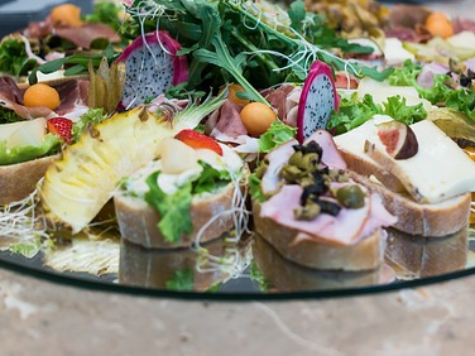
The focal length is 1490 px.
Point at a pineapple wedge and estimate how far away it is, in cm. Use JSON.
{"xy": [110, 160], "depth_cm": 76.6}
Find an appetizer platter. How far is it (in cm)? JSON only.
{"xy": [253, 148], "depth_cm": 78.8}
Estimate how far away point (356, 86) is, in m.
0.88
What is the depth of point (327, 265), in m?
0.70
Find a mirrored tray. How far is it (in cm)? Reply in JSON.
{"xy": [258, 255], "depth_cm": 72.1}
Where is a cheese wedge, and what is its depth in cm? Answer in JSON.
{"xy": [418, 169], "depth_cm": 75.9}
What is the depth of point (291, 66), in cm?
85.2
